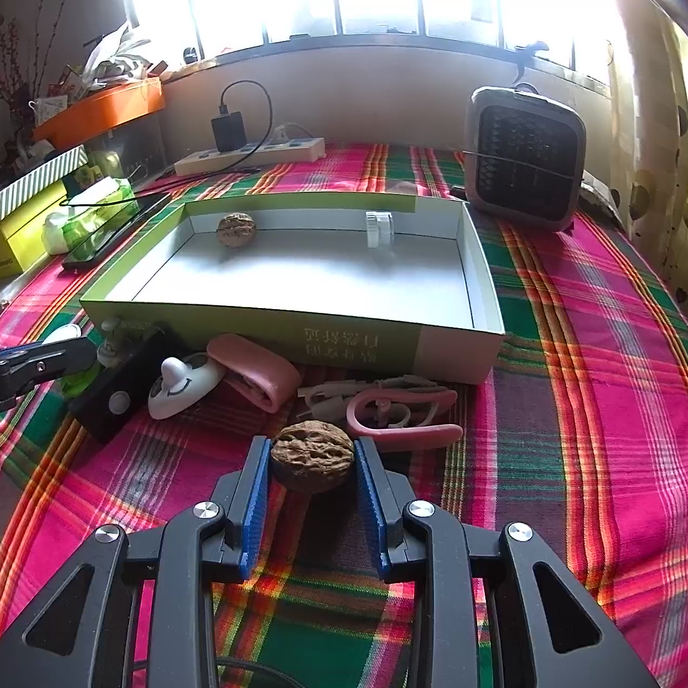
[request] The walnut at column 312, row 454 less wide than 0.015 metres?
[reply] no
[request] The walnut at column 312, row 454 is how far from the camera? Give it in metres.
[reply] 0.109 metres
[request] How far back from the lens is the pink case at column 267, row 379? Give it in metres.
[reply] 0.139 metres
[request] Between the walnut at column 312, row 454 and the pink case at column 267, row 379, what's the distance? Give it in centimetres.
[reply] 4.3 centimetres
